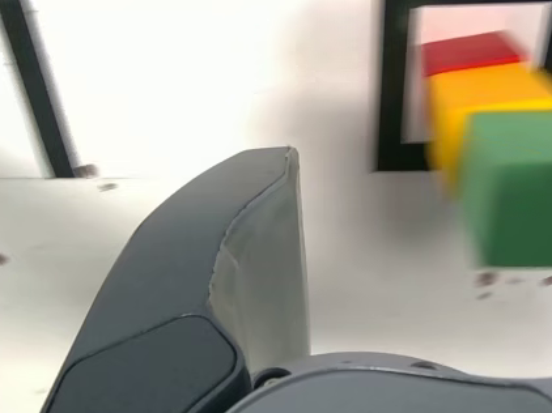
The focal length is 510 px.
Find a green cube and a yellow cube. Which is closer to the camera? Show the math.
Green cube: pixel (544, 178), depth: about 14.6 cm
Yellow cube: pixel (512, 86), depth: about 19.1 cm
Depths: 14.6 < 19.1
Answer: green cube
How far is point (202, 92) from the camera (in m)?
0.266
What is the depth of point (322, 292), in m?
0.330
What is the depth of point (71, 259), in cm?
33.3
